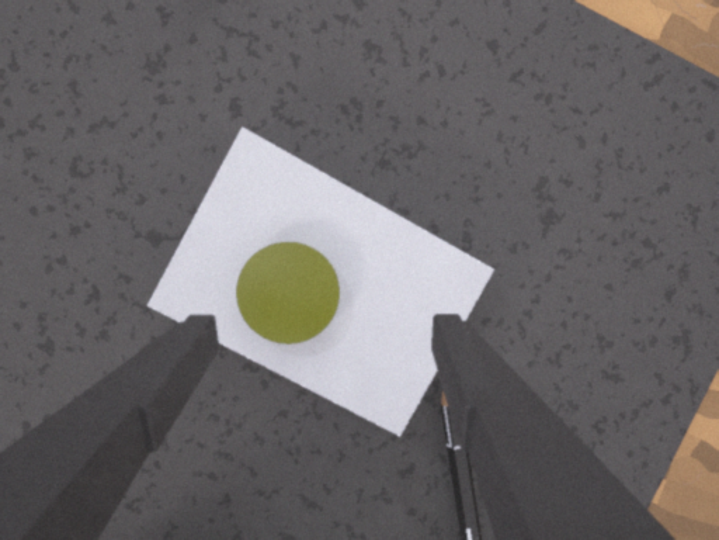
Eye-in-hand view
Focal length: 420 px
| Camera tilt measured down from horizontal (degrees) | 85 |
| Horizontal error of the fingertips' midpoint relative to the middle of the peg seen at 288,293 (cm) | 1.5 |
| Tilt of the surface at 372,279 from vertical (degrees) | 90 |
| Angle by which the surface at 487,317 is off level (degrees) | 0 |
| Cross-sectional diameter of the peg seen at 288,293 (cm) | 3.7 |
